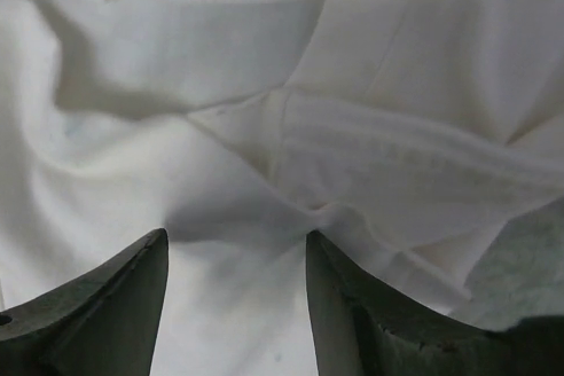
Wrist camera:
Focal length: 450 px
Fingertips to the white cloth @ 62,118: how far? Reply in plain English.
It's 7.1cm.

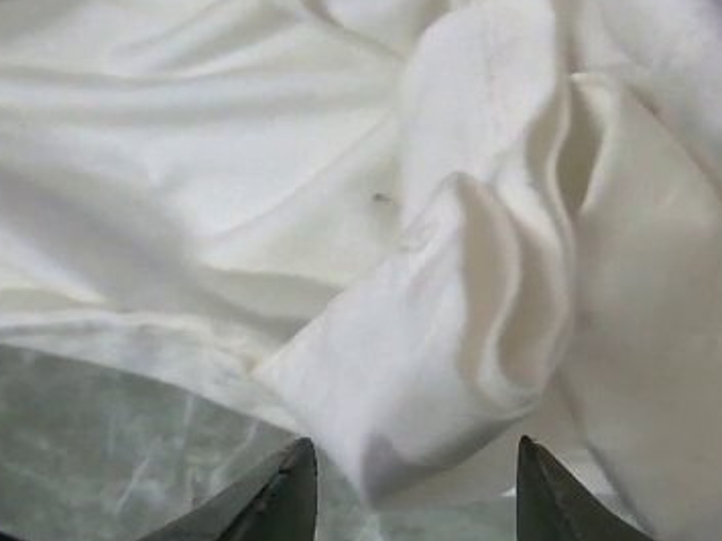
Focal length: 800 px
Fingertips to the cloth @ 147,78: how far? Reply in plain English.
It's 18.4cm.

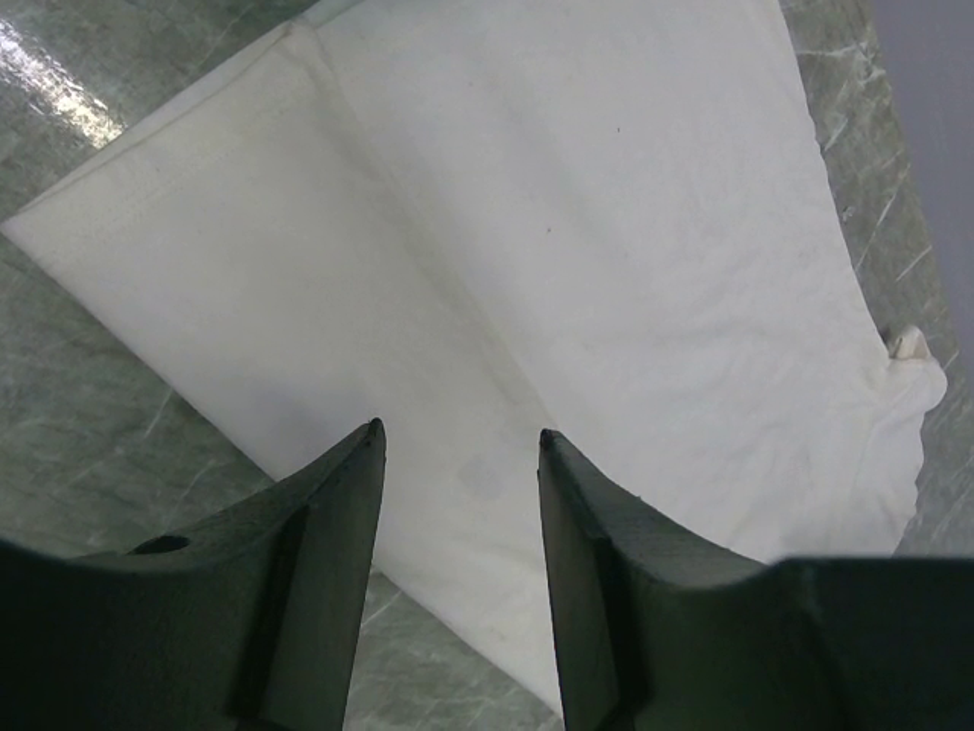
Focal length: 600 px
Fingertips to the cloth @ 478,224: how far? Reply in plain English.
It's 14.5cm.

